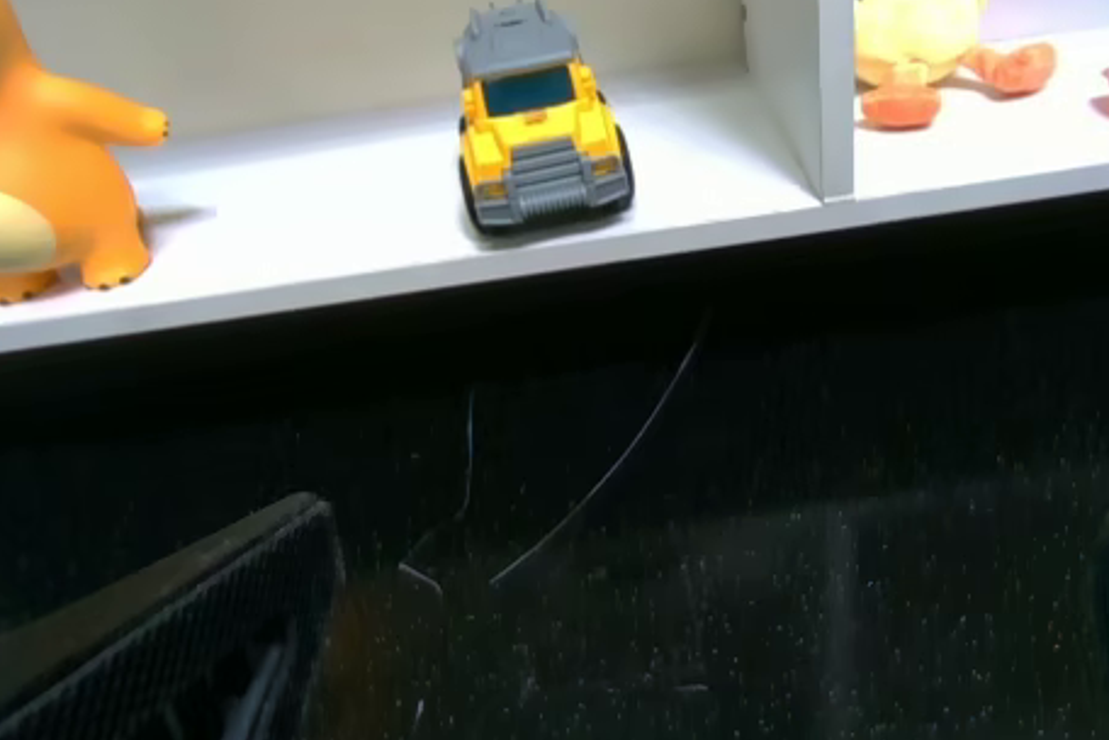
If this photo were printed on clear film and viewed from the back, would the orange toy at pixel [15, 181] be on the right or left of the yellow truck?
right
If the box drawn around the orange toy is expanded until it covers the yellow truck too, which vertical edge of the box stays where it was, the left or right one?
left
